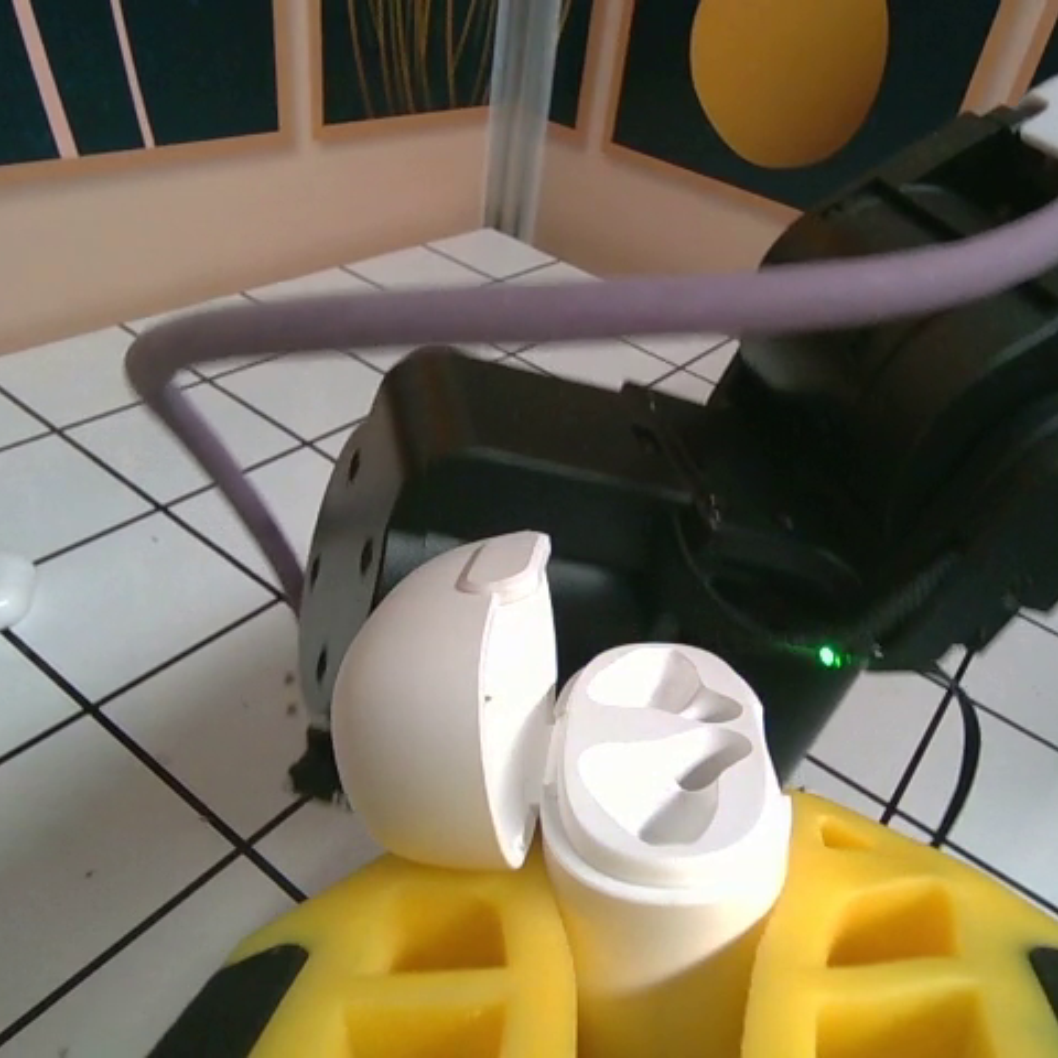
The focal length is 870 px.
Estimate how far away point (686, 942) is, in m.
0.066
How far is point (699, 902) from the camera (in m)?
0.065
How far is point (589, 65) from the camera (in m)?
0.824
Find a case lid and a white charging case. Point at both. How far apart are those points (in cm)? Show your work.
Case lid: pixel (450, 708), depth ≈ 6.5 cm
White charging case: pixel (664, 805), depth ≈ 7.4 cm
Offset across the image ≈ 1.9 cm
Depth offset = 7.4 - 6.5 = 0.9 cm
Total distance = √(offset across the image² + depth offset²) = √(1.9² + 0.9²) = 2.1 cm
